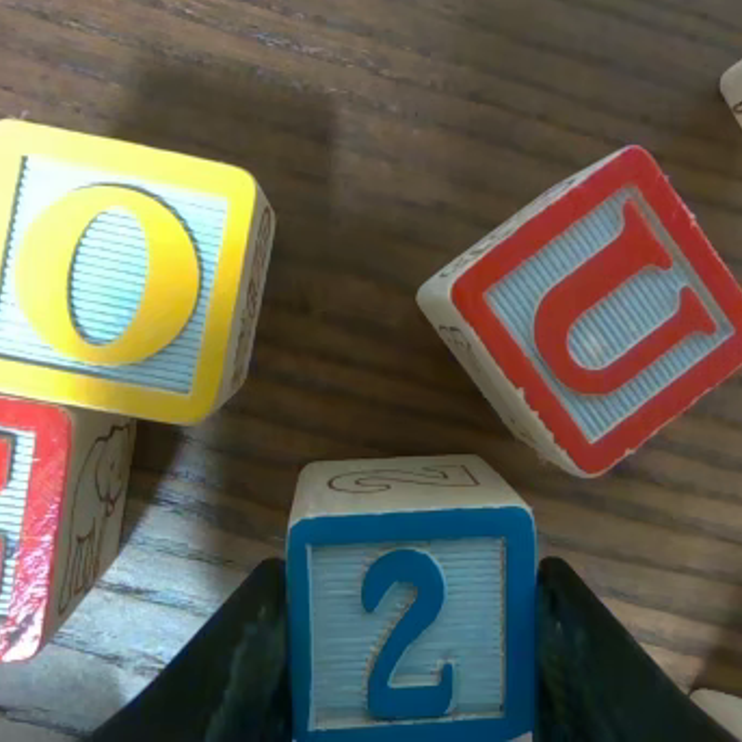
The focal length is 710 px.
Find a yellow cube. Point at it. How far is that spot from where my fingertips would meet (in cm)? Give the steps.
Where the fingertips would meet: at (394, 602), depth ≈ 9.5 cm
Yellow cube: at (120, 230), depth ≈ 7.6 cm
Ahead = object depth - fingertip depth = 7.6 - 9.5 = -1.9 cm
Right of the fingertips ≈ -2.9 cm
Down from the fingertips ≈ -4.7 cm
Total distance = √(ahead² + right² + down²) = √((-1.9)² + (-2.9)² + (-4.7)²) = 5.8 cm
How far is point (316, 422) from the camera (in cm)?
11.0
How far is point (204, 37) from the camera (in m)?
0.105
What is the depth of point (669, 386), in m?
0.084
